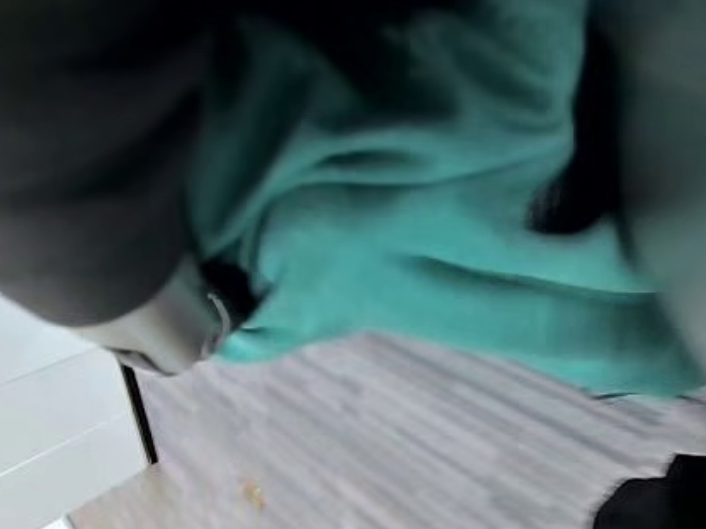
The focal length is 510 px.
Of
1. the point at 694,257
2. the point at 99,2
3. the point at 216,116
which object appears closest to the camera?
the point at 99,2

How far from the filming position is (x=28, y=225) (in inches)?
2.57

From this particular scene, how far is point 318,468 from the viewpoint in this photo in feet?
4.87

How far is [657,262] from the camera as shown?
114mm

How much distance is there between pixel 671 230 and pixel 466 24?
0.06 m

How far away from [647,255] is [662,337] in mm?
23

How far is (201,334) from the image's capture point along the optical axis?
0.353 ft

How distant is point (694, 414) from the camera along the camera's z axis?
2.821ft

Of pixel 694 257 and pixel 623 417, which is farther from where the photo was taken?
pixel 623 417

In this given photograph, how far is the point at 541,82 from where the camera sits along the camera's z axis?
0.09m

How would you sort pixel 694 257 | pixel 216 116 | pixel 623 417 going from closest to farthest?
pixel 216 116 → pixel 694 257 → pixel 623 417

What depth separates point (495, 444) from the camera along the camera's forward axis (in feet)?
3.55

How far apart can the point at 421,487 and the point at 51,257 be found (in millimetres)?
1308

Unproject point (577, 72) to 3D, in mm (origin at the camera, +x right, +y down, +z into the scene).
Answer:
(36, -31, 93)

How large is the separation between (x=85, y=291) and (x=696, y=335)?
11.9 cm

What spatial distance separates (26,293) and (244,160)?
0.04 metres

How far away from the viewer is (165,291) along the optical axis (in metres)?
0.09

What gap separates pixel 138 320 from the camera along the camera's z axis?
3.48 inches

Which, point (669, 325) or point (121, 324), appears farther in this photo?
point (669, 325)

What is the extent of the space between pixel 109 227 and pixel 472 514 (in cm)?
127.1

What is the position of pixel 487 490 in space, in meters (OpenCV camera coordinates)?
(0.292, 0.495, 1.122)

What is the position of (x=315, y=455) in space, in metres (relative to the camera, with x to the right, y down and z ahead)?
(-0.110, 0.567, 1.478)
